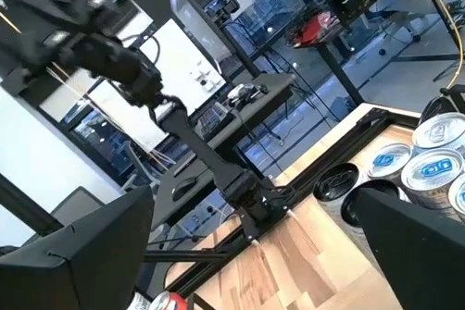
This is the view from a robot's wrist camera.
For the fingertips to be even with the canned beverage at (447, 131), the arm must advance 201 mm.
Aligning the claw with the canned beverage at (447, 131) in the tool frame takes 211 mm right and 39 mm down.
